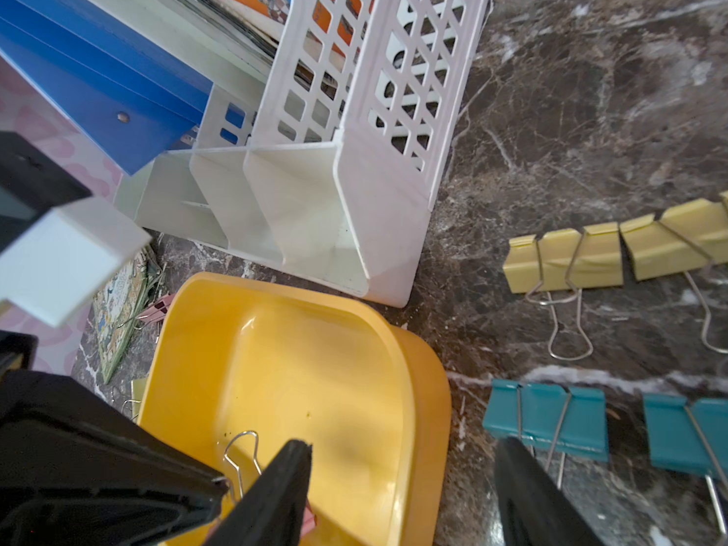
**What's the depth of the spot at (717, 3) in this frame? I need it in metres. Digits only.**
0.14

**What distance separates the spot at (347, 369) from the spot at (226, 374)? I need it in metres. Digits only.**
0.14

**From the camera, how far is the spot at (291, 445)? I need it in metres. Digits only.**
0.09

